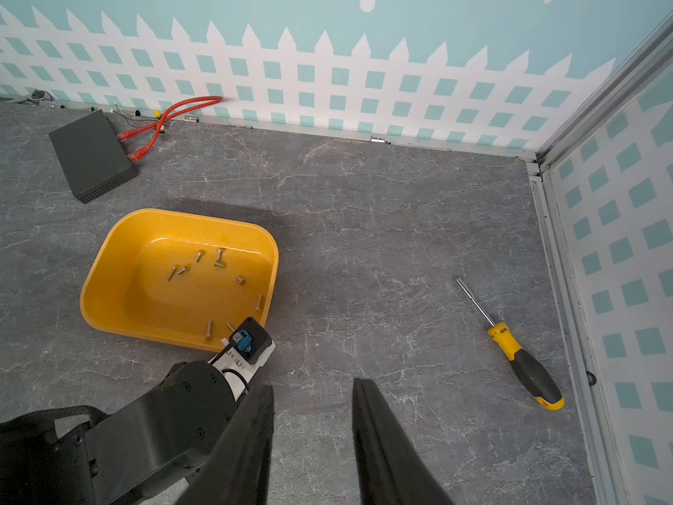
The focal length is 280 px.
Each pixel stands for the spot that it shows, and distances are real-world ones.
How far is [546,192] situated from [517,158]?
8.1cm

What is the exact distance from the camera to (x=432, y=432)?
1.243 ft

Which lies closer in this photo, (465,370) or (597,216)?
(465,370)

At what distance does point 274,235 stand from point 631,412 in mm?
553

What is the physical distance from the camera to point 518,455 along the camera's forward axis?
1.244ft

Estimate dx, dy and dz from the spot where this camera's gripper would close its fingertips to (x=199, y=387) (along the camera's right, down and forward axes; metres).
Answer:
(-0.090, 0.041, 0.100)

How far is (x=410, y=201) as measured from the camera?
20.08 inches

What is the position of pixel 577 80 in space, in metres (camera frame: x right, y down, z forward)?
(0.384, -0.257, 0.481)

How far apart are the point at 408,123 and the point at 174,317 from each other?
528mm

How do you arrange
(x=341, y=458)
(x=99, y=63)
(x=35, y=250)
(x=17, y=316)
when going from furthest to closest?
(x=99, y=63) > (x=35, y=250) > (x=17, y=316) > (x=341, y=458)

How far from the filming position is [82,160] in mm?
457

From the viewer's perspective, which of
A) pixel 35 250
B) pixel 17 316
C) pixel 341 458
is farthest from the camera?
pixel 35 250

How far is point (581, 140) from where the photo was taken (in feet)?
1.770

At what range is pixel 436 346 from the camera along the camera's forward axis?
1.377ft

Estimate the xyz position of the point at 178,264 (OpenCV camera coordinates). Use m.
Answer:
(-0.250, 0.018, 0.426)

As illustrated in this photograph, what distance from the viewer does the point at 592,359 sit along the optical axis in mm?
477

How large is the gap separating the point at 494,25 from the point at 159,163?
1.912 feet

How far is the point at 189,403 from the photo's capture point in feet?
0.598

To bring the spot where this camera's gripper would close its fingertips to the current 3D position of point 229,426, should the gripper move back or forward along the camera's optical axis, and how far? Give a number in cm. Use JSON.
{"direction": "back", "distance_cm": 1.9}

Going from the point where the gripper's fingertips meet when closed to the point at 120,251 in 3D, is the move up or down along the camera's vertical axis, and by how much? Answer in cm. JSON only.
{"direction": "up", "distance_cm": 5.0}

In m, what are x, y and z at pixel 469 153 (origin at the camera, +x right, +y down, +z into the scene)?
(0.253, -0.178, 0.564)

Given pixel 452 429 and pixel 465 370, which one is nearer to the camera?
pixel 452 429

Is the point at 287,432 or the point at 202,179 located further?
the point at 202,179

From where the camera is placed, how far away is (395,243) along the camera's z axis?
1.562 ft

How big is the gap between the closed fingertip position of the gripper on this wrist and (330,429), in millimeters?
317

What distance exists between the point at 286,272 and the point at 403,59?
373 millimetres

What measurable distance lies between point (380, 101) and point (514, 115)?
0.244m
